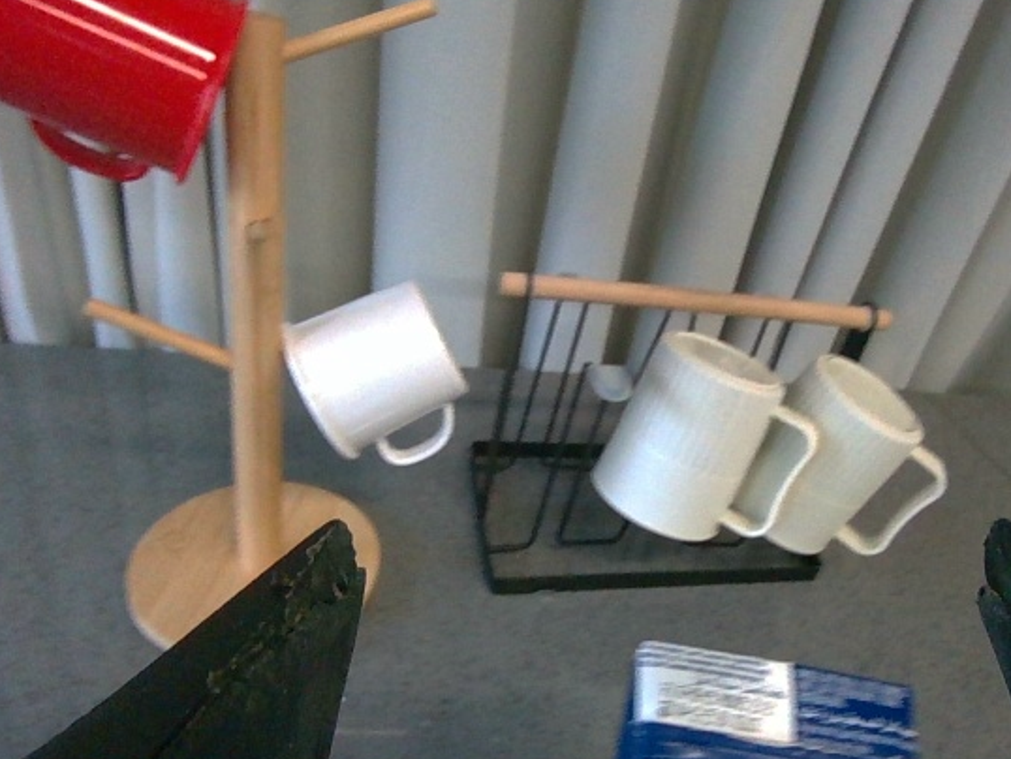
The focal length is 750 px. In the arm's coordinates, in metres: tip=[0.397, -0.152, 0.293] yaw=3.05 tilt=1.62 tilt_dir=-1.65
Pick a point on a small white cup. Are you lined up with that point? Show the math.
Small white cup: pixel (371, 363)
Where the gripper would land if it went straight down: below the image
Offset right in the image: about -0.087 m
Offset up in the image: about 0.226 m
Image right, in the arm's axes = (cos(yaw), sin(yaw)) = (cos(3.05), sin(3.05)) = (-0.996, 0.091)
Image up, in the arm's axes = (-sin(yaw), cos(yaw)) = (-0.091, -0.996)
Move = offset right * image right + offset up * image up = -0.087 * (-0.996, 0.091) + 0.226 * (-0.091, -0.996) = (0.066, -0.233) m
New position = tip + move = (0.397, -0.152) + (0.066, -0.233) = (0.463, -0.385) m
Distance to move = sqrt(0.066^2 + (-0.233)^2) = 0.242 m
Lined up (within 0.02 m)? 0.242 >= 0.02, so no
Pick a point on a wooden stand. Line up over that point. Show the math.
Wooden stand: pixel (224, 536)
Where the gripper would land if it went straight down: below the image
Offset right in the image: about -0.160 m
Offset up in the image: about 0.247 m
Image right, in the arm's axes = (cos(yaw), sin(yaw)) = (cos(3.05), sin(3.05)) = (-0.996, 0.091)
Image up, in the arm's axes = (-sin(yaw), cos(yaw)) = (-0.091, -0.996)
Move = offset right * image right + offset up * image up = -0.160 * (-0.996, 0.091) + 0.247 * (-0.091, -0.996) = (0.137, -0.261) m
New position = tip + move = (0.397, -0.152) + (0.137, -0.261) = (0.534, -0.413) m
Distance to move = sqrt(0.137^2 + (-0.261)^2) = 0.295 m
Lined up before moving (within 0.02 m)? 0.295 >= 0.02, so no
